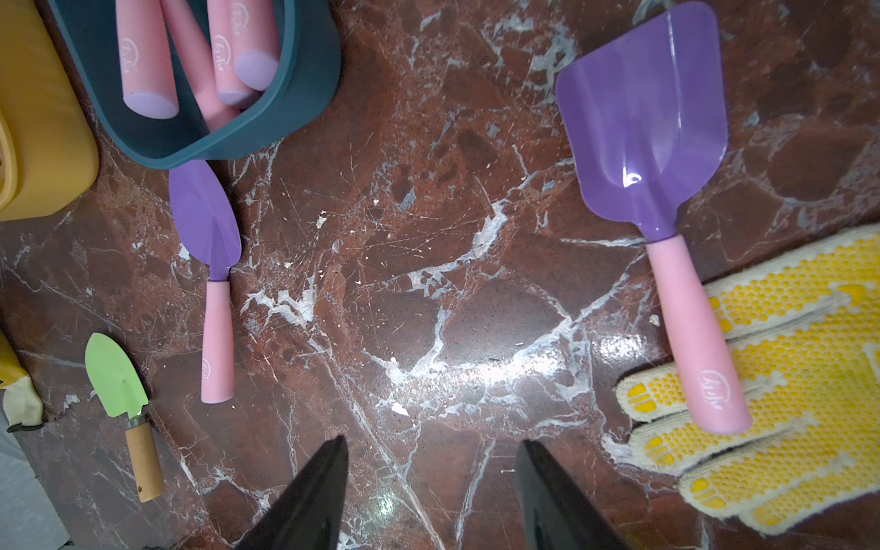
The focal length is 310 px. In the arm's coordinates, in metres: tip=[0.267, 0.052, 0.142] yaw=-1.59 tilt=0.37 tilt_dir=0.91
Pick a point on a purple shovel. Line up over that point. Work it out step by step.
Purple shovel: at (640, 94)
Where the gripper would land: (490, 305)
Error right in the image ≈ 0.072 m
Error up in the image ≈ 0.118 m
Image right, in the arm's axes = (cos(yaw), sin(yaw)) = (cos(-1.59), sin(-1.59)) = (-0.019, -1.000)
Image up, in the arm's axes = (-sin(yaw), cos(yaw)) = (1.000, -0.019)
Move = error right · image right + error up · image up = 0.072 · (-0.019, -1.000) + 0.118 · (1.000, -0.019) = (0.117, -0.074) m
Goal = tip + move = (0.267, 0.052) + (0.117, -0.074) = (0.384, -0.022) m
Length of the move = √(0.117² + (-0.074)²) = 0.138 m
Lined up to begin with (within 0.02 m)? 0.138 ≥ 0.02, so no
